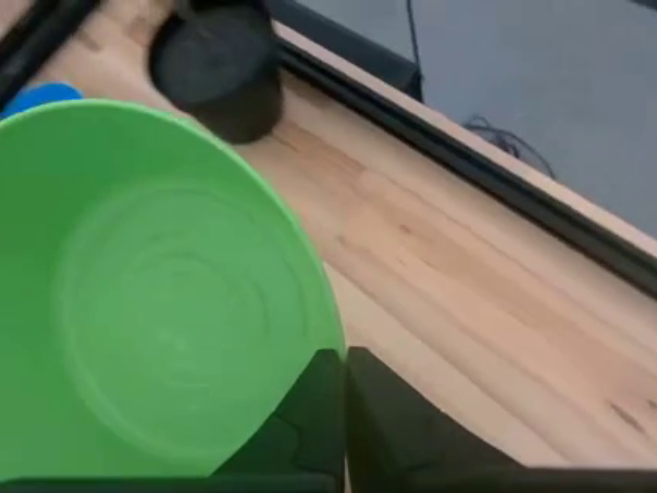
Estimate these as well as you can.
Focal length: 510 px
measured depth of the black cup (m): 0.439
